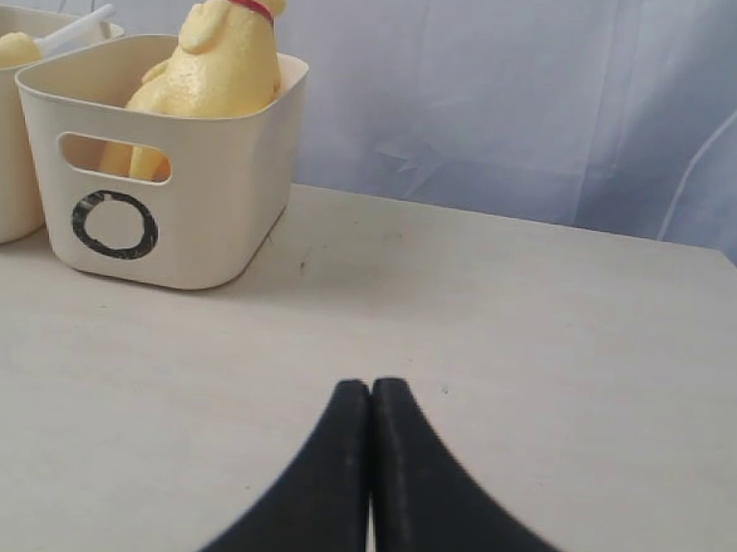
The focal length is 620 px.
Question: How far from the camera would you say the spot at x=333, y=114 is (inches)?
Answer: 30.2

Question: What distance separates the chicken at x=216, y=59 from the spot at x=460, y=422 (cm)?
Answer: 30.5

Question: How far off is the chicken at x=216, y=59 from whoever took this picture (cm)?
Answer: 44.6

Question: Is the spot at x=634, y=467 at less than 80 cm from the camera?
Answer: yes

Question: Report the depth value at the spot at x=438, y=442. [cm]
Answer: 9.2

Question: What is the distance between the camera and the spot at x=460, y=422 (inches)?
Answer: 15.8

